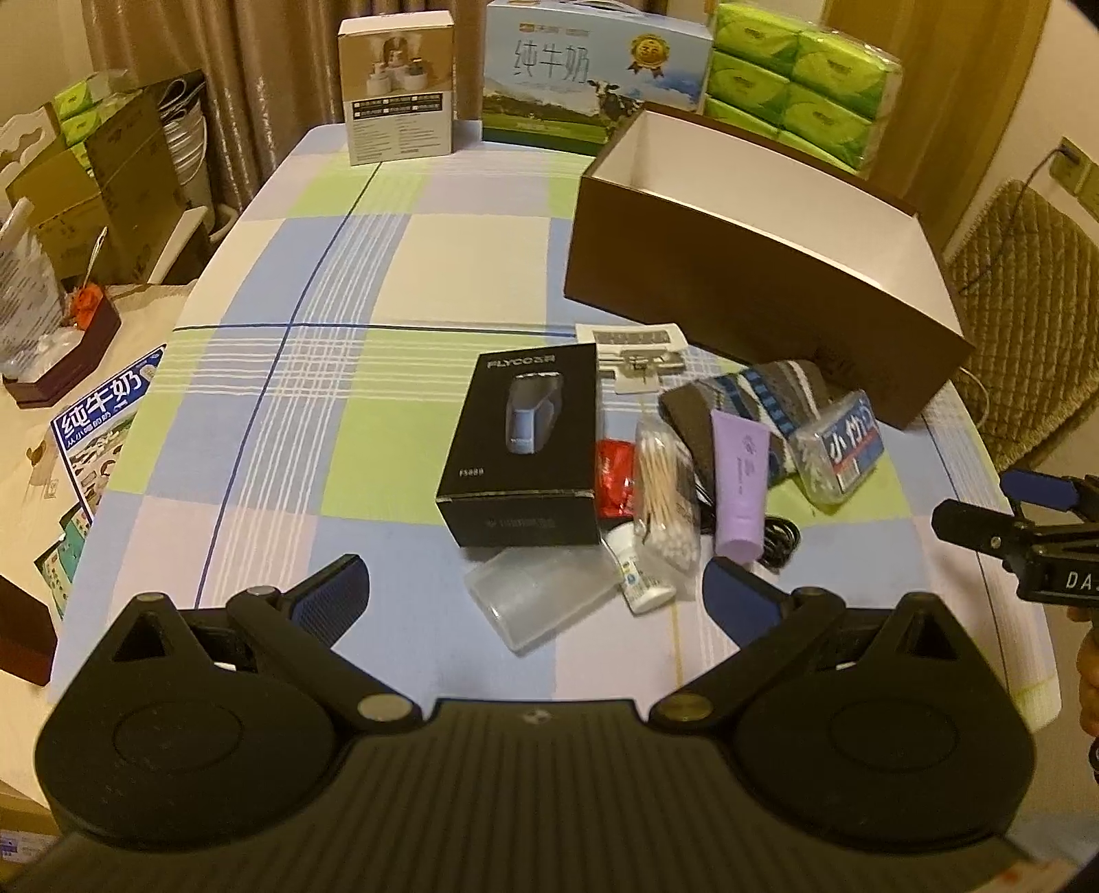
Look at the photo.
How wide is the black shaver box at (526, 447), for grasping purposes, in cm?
8 centimetres
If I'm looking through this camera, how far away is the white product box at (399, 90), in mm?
484 millimetres
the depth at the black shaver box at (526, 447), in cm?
26 centimetres
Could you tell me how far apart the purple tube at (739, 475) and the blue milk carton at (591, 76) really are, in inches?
20 inches
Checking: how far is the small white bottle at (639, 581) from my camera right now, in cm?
27 centimetres
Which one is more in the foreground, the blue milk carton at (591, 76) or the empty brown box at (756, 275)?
the empty brown box
